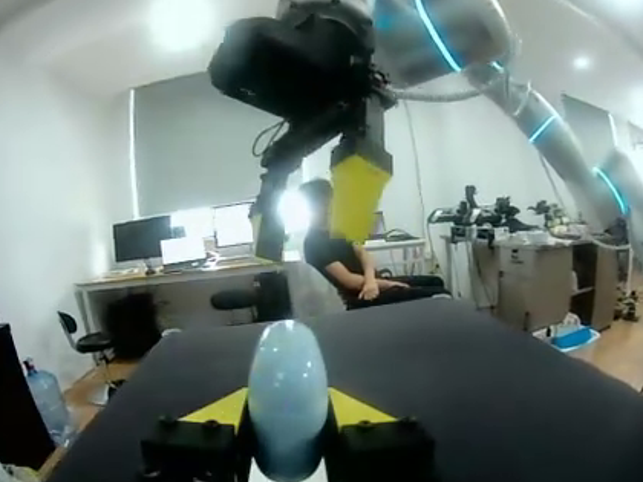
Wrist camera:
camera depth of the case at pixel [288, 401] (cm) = 7.8
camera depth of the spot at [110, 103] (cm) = 253.2
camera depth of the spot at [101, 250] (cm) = 230.9
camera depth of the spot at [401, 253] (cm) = 268.3
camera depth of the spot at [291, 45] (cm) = 17.8
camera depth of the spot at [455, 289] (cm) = 249.8
